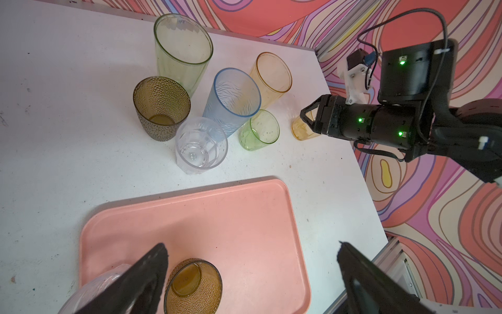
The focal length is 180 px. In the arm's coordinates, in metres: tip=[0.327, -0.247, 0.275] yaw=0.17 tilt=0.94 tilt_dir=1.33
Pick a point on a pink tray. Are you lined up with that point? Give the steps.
Pink tray: pixel (232, 226)
Going straight down, the gripper lands at: (178, 237)
Offset right in the picture ≈ 0.100 m
Offset up in the picture ≈ 0.016 m
Picture right, in the arm's axes = (cos(yaw), sin(yaw)) = (cos(0.17), sin(0.17)) = (0.986, 0.169)
Picture up, in the arm's axes = (-sin(yaw), cos(yaw)) = (-0.169, 0.986)
Move = offset right × picture right + offset up × picture up = 0.100 × (0.986, 0.169) + 0.016 × (-0.169, 0.986) = (0.096, 0.033) m
Target = tip + move = (0.327, -0.247) + (0.096, 0.033) = (0.423, -0.214) m
Distance to move = √(0.096² + 0.033²) = 0.102 m
Lined up (within 0.02 m)? 0.102 ≥ 0.02, so no
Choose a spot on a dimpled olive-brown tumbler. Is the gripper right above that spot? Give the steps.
Dimpled olive-brown tumbler: pixel (161, 99)
Going straight down, the gripper lands at: (178, 237)
Offset right in the picture ≈ -0.064 m
Offset up in the picture ≈ 0.210 m
Picture right, in the arm's axes = (cos(yaw), sin(yaw)) = (cos(0.17), sin(0.17)) = (0.986, 0.169)
Picture up, in the arm's axes = (-sin(yaw), cos(yaw)) = (-0.169, 0.986)
Move = offset right × picture right + offset up × picture up = -0.064 × (0.986, 0.169) + 0.210 × (-0.169, 0.986) = (-0.099, 0.196) m
Target = tip + move = (0.327, -0.247) + (-0.099, 0.196) = (0.228, -0.051) m
Distance to move = √((-0.099)² + 0.196²) = 0.220 m
Lined up (within 0.02 m)? 0.220 ≥ 0.02, so no
